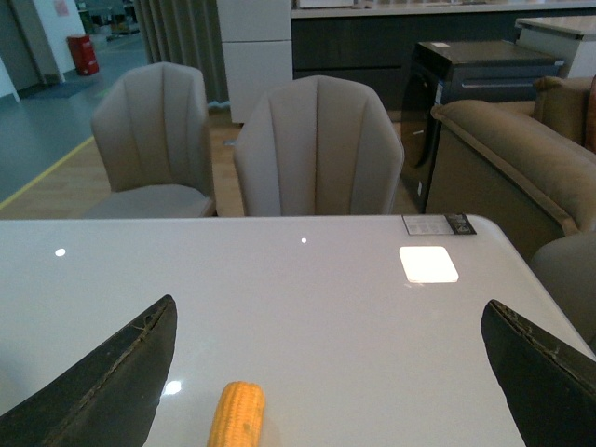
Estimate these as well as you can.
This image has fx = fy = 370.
You point straight at the corn after moving seven centimetres left and twenty-seven centimetres down.
Along where the gripper points, the separation between its tips and the corn is fifteen centimetres.
